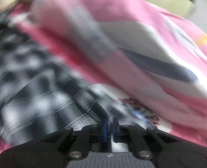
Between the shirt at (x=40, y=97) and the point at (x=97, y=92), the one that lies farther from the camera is the point at (x=97, y=92).
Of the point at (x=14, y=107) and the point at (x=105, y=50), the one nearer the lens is the point at (x=14, y=107).
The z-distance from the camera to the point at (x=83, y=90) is 24.1 cm.
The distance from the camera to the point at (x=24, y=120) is 12.5 cm.
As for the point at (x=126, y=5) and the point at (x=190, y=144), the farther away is the point at (x=126, y=5).
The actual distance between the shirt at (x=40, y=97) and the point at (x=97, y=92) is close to 12.6 cm.
